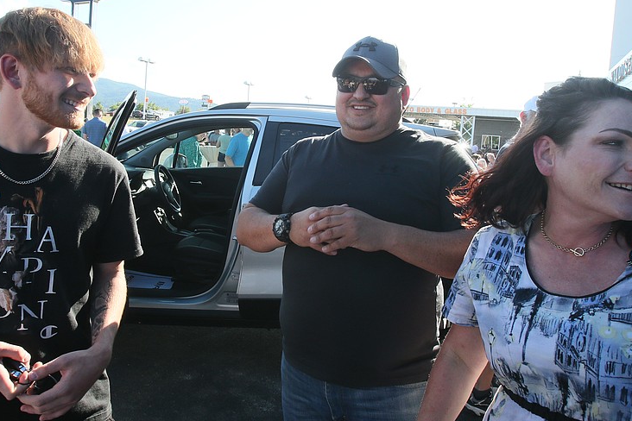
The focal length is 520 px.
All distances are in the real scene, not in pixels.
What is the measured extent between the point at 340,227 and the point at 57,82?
0.93m

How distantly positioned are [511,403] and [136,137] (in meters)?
3.20

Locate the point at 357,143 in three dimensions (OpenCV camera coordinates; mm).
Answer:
(154, -253, 1924)

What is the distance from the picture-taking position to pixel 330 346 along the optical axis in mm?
1798

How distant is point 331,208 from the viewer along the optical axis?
166cm

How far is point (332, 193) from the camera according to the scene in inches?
73.4

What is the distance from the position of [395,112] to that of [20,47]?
1233 mm

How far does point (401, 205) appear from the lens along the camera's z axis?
71.0 inches

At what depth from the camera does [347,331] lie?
5.83ft

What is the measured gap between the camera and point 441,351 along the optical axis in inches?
61.6

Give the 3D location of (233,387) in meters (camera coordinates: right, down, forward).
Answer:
(-0.56, 1.17, 3.55)

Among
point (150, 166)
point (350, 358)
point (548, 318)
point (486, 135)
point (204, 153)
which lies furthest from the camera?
point (486, 135)

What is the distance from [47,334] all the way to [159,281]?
7.82 ft

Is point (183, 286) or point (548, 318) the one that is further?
point (183, 286)

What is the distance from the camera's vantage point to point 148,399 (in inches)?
131

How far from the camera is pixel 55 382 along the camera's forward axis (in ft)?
4.78

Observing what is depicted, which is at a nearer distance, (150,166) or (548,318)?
(548,318)

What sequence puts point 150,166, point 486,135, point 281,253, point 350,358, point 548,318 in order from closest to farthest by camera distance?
1. point 548,318
2. point 350,358
3. point 281,253
4. point 150,166
5. point 486,135

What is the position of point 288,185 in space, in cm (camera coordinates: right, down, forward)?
(-11, -10, 199)

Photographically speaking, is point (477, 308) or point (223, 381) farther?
point (223, 381)

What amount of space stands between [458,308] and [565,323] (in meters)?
0.31

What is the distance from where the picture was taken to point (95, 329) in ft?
5.25

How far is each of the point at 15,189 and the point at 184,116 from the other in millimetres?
2299
